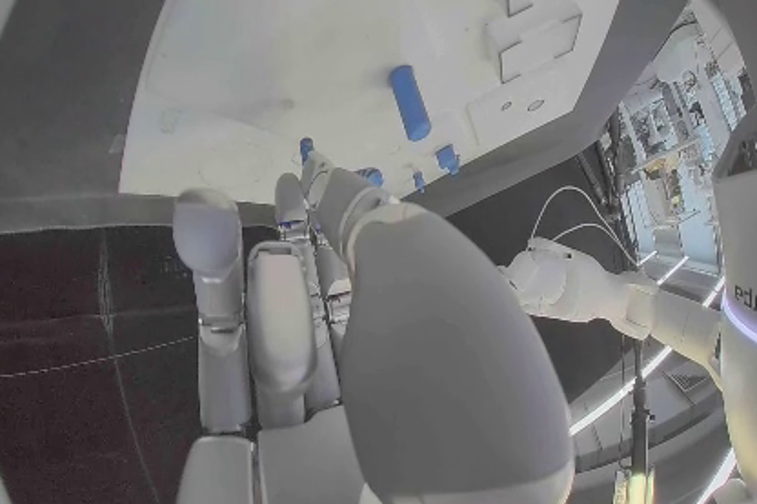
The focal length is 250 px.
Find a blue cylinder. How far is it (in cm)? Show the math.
Location: (403, 82)
Endpoints: (399, 68), (422, 140)
Size in the image = sqrt((422 - 399)**2 + (140 - 68)**2) = 76 px
Real size ~ 4.3 cm
Depth = focal length * real size / size in the image = 250 * 4.3 / 76 = 14.1 cm
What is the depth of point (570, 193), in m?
0.654
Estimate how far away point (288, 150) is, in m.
0.200
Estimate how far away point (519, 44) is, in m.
0.129
